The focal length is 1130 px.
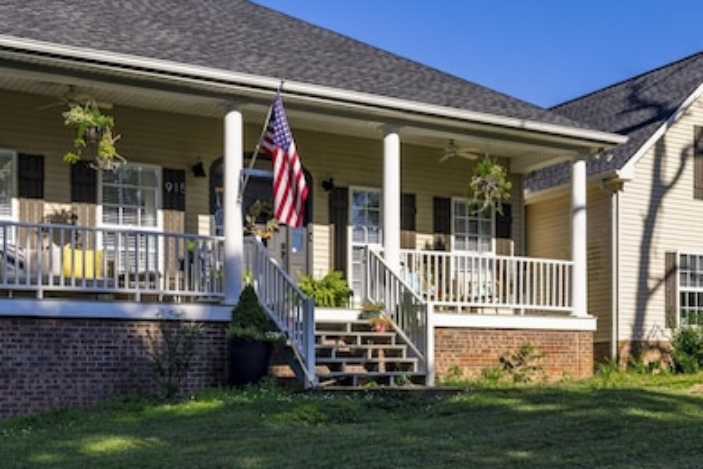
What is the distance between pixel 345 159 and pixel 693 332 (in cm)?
667

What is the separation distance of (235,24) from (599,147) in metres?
5.49

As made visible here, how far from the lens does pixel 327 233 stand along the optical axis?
1627 centimetres

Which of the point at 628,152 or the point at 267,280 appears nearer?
the point at 267,280

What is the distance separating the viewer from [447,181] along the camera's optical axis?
57.4 ft

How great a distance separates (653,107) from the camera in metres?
20.5

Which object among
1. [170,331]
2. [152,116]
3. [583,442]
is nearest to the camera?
[583,442]

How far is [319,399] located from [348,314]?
10.2 ft

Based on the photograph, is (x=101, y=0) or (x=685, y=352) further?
(x=685, y=352)

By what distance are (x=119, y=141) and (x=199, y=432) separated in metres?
6.19

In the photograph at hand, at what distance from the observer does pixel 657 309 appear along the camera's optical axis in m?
19.3

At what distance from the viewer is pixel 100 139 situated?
13.0 metres

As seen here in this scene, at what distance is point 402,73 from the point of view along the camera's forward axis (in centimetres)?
1622

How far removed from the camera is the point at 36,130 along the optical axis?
1392 cm

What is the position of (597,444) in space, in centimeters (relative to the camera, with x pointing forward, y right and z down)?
(820, 176, 150)

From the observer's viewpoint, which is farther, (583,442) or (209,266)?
(209,266)

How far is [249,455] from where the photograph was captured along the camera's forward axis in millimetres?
8059

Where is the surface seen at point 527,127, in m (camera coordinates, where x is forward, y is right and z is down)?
(15.44, 2.37, -1.45)

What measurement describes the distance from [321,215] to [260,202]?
1.12 metres

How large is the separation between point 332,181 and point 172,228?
2.67 meters

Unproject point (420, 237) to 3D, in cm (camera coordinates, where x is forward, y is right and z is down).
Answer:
(1718, 105, 4)

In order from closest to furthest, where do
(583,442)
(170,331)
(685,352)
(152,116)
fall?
(583,442), (170,331), (152,116), (685,352)

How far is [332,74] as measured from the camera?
576 inches
